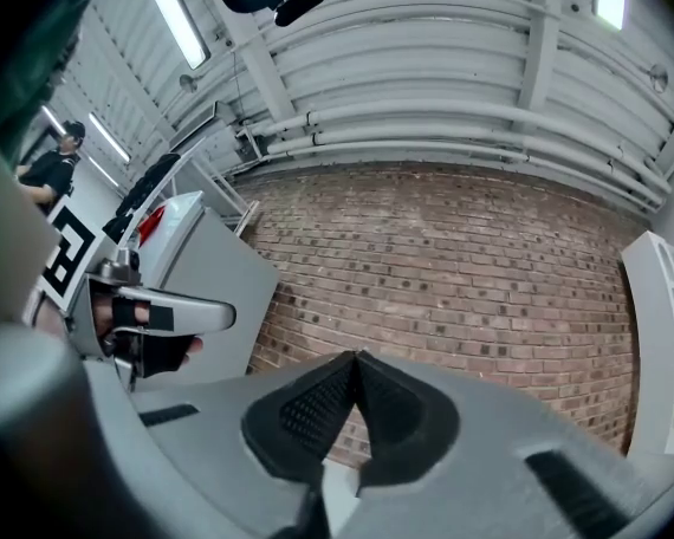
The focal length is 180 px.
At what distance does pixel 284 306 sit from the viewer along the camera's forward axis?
902 mm

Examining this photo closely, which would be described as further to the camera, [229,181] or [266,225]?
[229,181]

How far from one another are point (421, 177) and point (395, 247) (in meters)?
0.582

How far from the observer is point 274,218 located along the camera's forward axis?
1.251 m

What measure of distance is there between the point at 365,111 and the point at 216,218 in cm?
102.9

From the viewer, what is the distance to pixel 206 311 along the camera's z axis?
0.425ft

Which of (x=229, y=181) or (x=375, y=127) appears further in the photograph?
(x=229, y=181)

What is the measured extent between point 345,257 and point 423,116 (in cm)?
105.3

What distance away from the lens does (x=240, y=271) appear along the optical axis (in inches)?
26.41

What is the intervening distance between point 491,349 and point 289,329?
35.04 inches

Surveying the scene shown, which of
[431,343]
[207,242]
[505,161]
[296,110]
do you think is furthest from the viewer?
[296,110]

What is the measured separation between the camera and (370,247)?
35.33 inches

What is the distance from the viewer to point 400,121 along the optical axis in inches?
36.97

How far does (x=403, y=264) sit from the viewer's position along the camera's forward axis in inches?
31.54

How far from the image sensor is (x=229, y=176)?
1.753 meters

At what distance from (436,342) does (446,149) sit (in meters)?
1.252

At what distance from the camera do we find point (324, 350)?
74.3 cm

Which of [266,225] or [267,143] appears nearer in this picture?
[266,225]

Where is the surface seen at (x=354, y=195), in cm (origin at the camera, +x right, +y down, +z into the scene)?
(10.6, -48.1, 111.2)

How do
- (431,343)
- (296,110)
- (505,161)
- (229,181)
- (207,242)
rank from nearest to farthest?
(207,242)
(431,343)
(505,161)
(296,110)
(229,181)

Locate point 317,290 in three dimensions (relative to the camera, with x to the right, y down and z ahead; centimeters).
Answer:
(-9.7, 10.2, 88.5)

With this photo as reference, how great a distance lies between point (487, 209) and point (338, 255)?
0.883m

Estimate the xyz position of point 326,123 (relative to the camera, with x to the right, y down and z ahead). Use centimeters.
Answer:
(-9.7, -107.8, 111.6)
